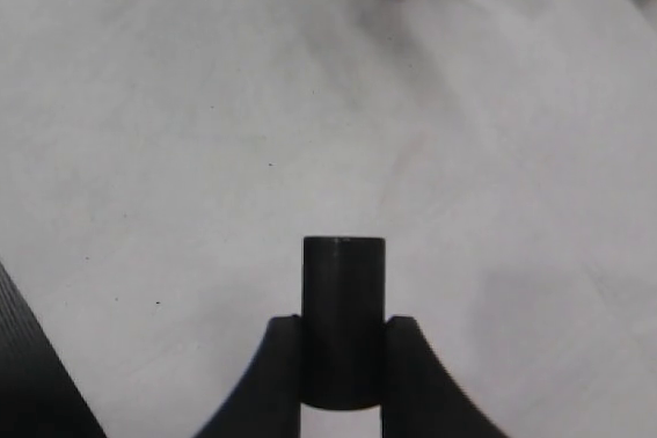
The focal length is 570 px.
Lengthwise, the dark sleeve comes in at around 3 centimeters.
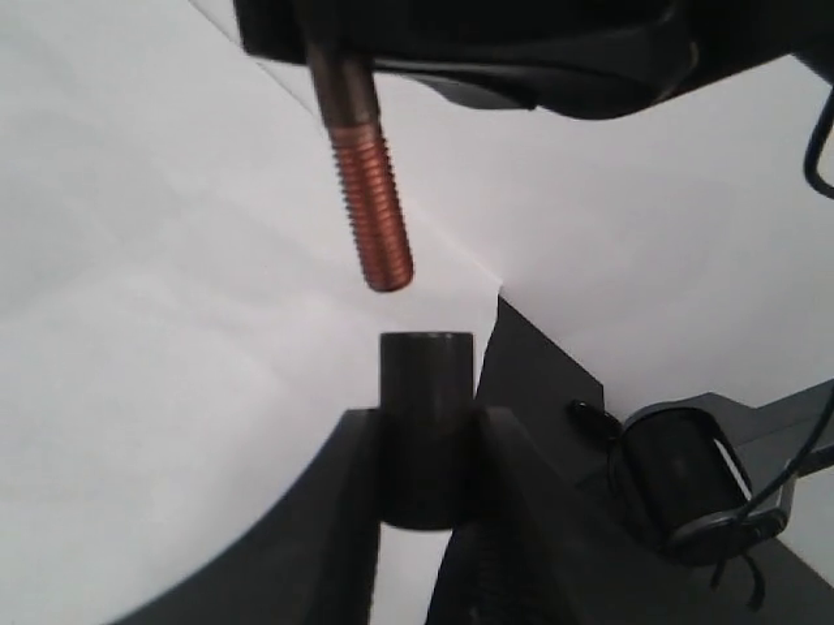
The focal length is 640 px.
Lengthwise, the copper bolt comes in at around 4 centimeters.
